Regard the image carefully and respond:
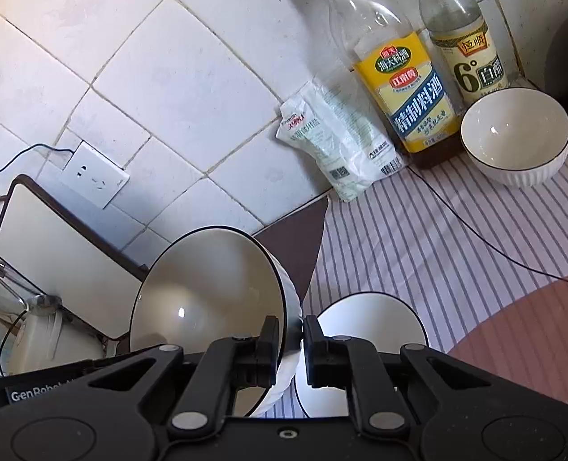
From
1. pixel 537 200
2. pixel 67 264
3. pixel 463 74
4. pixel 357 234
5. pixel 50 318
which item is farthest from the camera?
pixel 50 318

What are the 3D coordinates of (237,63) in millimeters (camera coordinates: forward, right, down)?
(344, -52, -190)

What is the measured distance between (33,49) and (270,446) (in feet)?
1.539

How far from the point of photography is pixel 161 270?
0.189 metres

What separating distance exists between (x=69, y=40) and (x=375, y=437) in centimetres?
44.6

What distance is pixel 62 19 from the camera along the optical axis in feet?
0.869

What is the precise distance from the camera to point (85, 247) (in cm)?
49.1

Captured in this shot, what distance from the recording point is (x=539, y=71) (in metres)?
0.326

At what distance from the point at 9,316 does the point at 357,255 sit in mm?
953

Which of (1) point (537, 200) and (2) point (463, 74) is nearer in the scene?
(1) point (537, 200)

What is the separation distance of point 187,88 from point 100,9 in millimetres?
150

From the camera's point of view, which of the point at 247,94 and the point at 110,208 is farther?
the point at 110,208

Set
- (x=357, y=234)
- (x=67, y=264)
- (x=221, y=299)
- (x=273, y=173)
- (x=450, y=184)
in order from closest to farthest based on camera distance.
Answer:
1. (x=221, y=299)
2. (x=450, y=184)
3. (x=357, y=234)
4. (x=273, y=173)
5. (x=67, y=264)

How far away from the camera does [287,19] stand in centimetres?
30.8

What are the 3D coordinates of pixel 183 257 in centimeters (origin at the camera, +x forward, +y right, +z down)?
(18.8, -5.8, 1.5)

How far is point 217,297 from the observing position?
0.188 m

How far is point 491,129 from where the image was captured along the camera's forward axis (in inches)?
11.71

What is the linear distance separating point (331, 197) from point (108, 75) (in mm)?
339

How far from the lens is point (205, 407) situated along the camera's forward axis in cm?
5.9

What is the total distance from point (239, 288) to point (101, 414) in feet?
0.429

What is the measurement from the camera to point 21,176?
409 millimetres

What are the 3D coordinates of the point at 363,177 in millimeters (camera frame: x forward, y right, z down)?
(392, 96, -65)

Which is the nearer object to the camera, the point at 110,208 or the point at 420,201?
the point at 420,201
